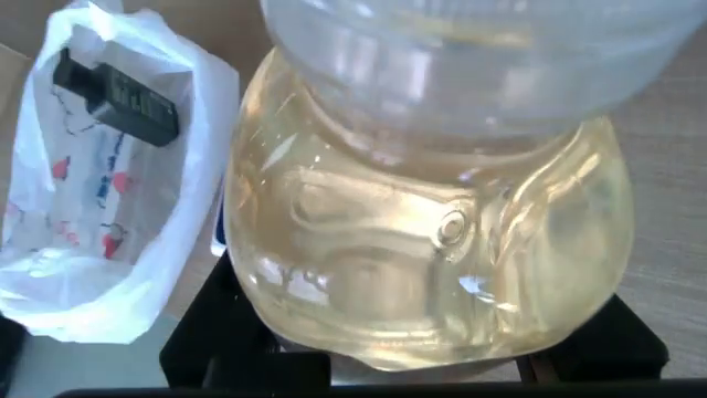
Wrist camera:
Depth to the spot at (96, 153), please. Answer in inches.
17.0 inches

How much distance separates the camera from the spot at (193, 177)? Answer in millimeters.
347 millimeters

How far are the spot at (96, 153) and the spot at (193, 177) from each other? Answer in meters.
0.180 meters

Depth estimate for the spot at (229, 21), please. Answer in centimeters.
47.3 centimeters

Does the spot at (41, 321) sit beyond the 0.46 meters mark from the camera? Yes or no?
no

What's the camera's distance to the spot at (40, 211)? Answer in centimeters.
39.8 centimeters

